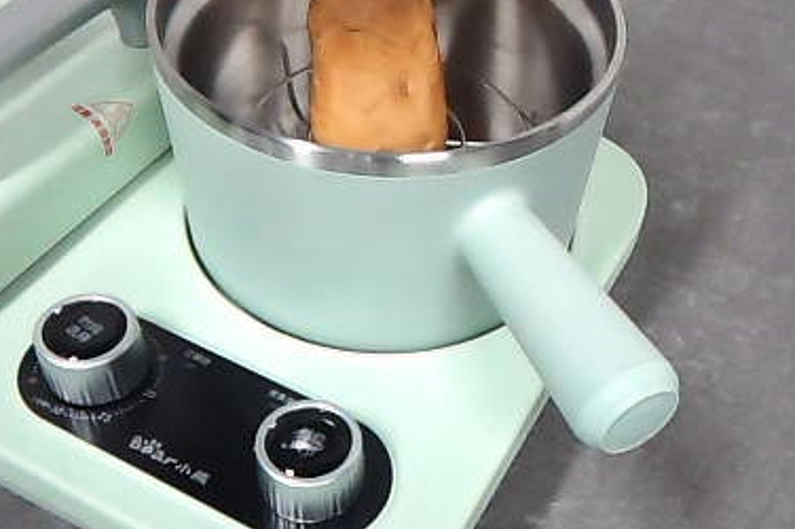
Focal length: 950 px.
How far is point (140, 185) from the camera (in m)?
0.38
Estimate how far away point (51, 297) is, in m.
0.34
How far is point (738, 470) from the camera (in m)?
0.38
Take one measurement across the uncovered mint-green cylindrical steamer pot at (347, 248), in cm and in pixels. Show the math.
True size: about 14.1 cm
Edges: (188, 225), (590, 165)
Size in the image = sqrt((590 - 188)^2 + (225 - 165)^2) = 406 px
